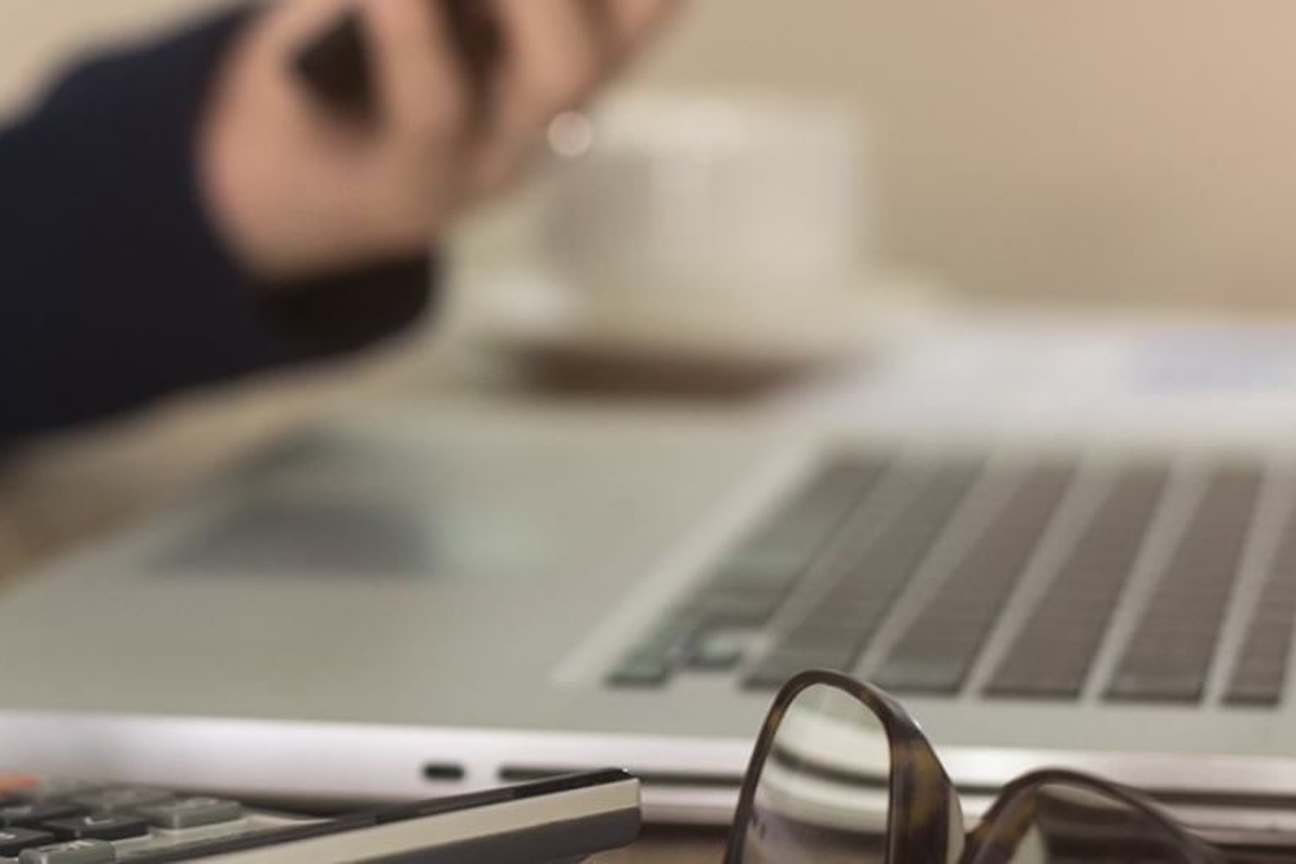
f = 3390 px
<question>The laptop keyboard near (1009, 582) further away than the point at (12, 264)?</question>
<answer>No.</answer>
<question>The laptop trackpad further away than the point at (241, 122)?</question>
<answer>No.</answer>
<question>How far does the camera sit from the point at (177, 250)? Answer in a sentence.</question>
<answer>It's about 82 cm away.</answer>
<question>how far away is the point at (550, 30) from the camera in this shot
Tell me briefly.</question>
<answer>Around 78 cm.</answer>
